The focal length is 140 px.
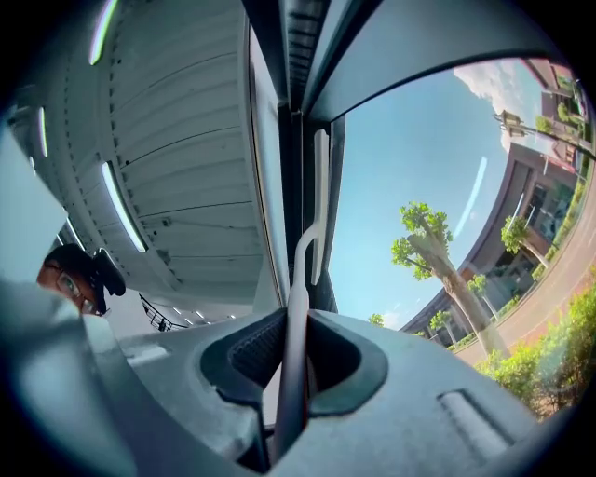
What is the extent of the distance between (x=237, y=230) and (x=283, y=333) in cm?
155.2

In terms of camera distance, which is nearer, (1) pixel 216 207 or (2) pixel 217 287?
(1) pixel 216 207

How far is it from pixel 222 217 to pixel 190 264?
3.436ft

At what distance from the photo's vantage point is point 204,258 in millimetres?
1709

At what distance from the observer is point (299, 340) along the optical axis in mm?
87

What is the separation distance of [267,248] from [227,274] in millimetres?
1883

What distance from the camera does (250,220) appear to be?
4.670ft

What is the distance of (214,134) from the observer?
0.936m

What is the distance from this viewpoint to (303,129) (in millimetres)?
207

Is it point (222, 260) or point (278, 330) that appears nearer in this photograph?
point (278, 330)

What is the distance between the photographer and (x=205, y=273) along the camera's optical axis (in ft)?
6.132

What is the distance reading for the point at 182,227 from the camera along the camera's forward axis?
55.84 inches

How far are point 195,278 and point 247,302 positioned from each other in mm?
945

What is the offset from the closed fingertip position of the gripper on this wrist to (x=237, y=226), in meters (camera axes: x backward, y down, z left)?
(-1.354, -0.200, 0.660)

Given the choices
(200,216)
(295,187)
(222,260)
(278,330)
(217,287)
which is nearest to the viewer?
(278,330)

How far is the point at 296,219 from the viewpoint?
1.014 ft

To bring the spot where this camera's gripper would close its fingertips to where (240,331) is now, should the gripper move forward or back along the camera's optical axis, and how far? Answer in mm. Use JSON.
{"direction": "back", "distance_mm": 37}

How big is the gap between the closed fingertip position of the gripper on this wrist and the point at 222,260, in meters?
1.932

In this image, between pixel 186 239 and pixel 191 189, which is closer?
pixel 191 189

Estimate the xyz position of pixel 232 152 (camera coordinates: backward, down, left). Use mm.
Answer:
(-1043, -765, 580)

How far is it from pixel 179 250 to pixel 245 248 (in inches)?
40.08

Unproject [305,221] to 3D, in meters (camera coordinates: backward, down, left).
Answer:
(-0.309, -0.042, -0.015)

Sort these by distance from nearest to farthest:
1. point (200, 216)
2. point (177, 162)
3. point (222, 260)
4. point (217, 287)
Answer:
point (177, 162), point (200, 216), point (222, 260), point (217, 287)

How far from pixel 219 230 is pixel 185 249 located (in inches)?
26.77

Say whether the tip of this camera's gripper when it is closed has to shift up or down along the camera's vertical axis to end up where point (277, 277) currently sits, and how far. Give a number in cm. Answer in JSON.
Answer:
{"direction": "down", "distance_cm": 5.6}

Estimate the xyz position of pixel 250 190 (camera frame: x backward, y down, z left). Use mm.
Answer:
(-1244, -468, 461)

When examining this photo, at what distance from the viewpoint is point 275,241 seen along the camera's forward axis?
1.127ft
